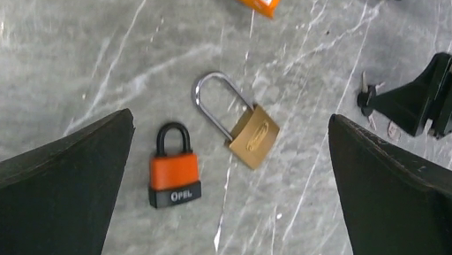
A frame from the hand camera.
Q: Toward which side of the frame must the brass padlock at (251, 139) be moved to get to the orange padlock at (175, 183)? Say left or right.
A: left
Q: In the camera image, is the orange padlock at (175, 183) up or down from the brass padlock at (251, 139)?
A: down
